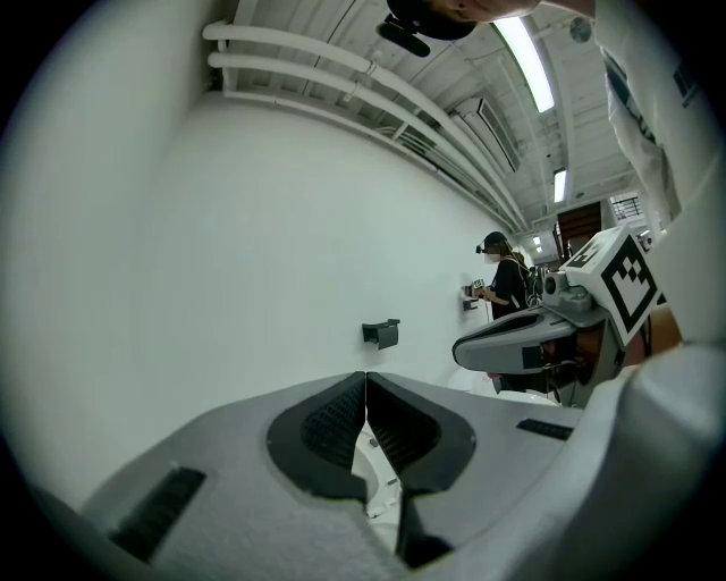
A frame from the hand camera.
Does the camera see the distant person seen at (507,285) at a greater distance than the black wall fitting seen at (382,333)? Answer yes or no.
yes
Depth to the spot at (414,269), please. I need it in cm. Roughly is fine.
~114 cm
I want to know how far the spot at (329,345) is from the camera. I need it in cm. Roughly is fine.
~76 cm
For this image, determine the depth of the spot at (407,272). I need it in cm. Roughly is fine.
~110 cm
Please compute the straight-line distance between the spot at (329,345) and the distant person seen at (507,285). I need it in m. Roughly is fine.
~1.33 m
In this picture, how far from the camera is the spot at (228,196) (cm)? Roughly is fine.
~60 cm
